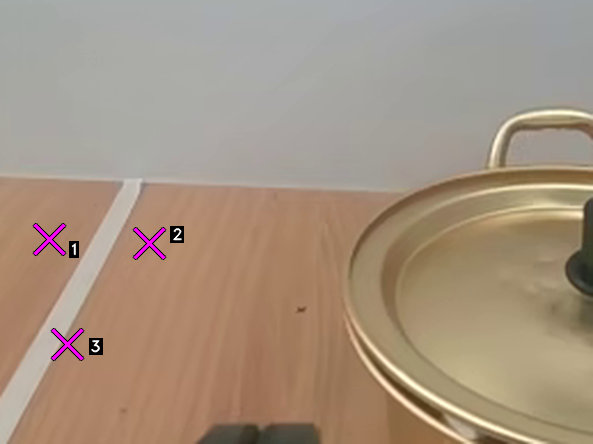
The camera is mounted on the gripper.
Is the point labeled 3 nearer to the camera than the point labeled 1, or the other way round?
point labeled 3
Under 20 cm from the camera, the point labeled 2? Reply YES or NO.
NO
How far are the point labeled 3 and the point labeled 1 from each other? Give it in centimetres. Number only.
9.5
